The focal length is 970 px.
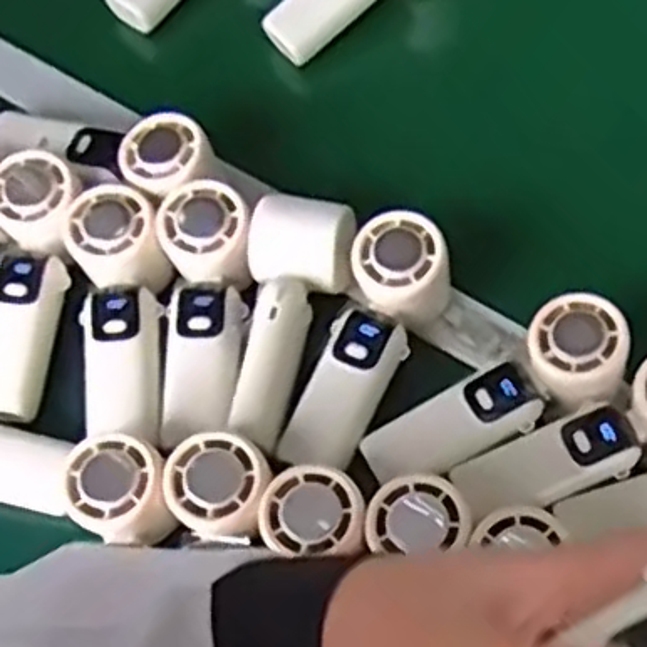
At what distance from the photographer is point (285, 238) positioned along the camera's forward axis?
613 mm

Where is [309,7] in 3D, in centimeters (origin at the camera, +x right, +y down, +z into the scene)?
(-0.6, -22.0, 74.5)

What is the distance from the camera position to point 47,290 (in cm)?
63.6

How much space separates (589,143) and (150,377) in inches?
20.85

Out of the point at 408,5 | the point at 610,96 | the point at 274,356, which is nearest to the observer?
the point at 274,356

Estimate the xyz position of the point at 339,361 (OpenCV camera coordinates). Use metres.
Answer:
(0.010, 0.024, 0.582)

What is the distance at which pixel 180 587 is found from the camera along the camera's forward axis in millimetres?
316

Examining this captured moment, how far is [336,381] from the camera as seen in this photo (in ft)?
1.90

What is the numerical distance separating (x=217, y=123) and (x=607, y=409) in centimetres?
34.7

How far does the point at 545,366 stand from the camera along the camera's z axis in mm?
547

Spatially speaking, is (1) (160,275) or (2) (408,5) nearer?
(1) (160,275)

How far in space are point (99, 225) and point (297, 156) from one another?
6.90 inches

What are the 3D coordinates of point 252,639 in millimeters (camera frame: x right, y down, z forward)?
(-21, 93, 278)

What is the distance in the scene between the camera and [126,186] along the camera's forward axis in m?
0.64

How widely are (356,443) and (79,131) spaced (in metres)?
0.29

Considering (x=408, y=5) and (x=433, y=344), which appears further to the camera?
(x=408, y=5)

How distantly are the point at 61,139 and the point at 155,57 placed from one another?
15.9cm

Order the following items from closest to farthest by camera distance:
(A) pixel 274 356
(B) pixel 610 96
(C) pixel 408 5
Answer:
(A) pixel 274 356
(C) pixel 408 5
(B) pixel 610 96

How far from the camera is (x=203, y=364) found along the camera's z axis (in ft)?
1.96

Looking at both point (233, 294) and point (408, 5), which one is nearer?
point (233, 294)

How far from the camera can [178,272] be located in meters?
0.62

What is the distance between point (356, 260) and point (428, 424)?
0.361 feet

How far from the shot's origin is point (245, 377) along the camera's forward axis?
57.3 centimetres
